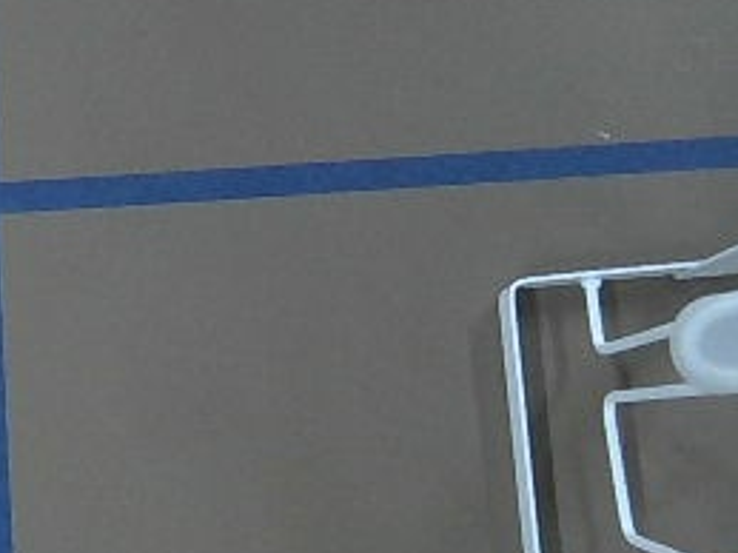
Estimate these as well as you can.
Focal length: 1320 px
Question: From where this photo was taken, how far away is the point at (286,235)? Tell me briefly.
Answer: The point at (286,235) has a depth from the camera of 16.5 inches.

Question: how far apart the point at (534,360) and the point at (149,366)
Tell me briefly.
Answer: Going straight from the point at (534,360) to the point at (149,366) covers 4.7 inches.

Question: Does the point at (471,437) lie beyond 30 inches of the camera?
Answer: No.

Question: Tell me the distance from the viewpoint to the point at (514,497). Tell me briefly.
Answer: From the lens, the point at (514,497) is about 16.3 inches away.

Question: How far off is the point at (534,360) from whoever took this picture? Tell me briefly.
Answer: Looking through the camera, the point at (534,360) is about 16.6 inches away.

